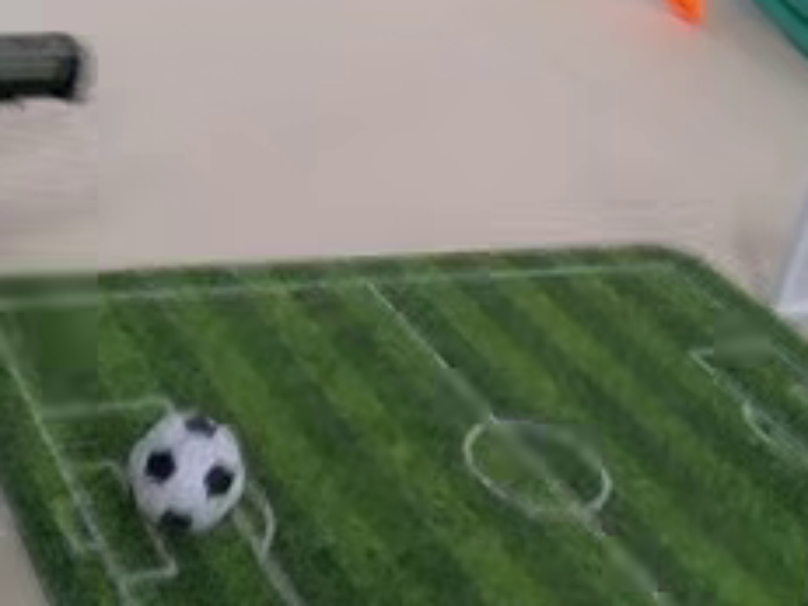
The soccer ball @ (187, 464) measures 0.02 metres across.
